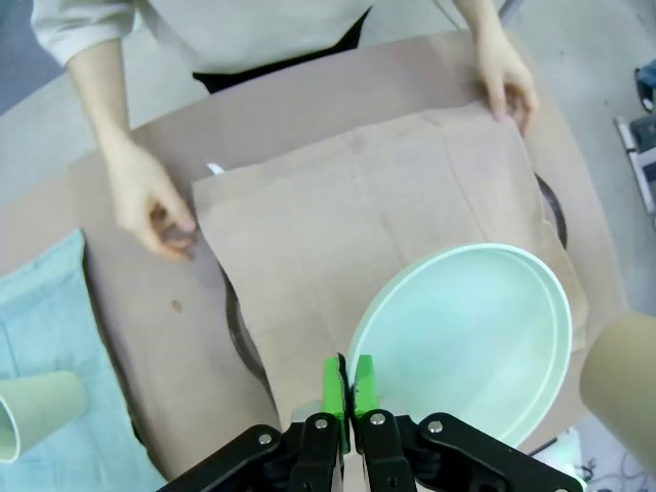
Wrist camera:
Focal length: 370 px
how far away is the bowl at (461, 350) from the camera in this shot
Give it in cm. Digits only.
16.2

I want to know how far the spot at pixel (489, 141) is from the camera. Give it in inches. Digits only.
18.0

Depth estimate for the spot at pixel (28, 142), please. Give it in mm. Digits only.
1098

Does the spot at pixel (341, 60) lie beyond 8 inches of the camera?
Yes.

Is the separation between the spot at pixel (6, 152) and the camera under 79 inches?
Yes.

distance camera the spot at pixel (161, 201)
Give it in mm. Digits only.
355

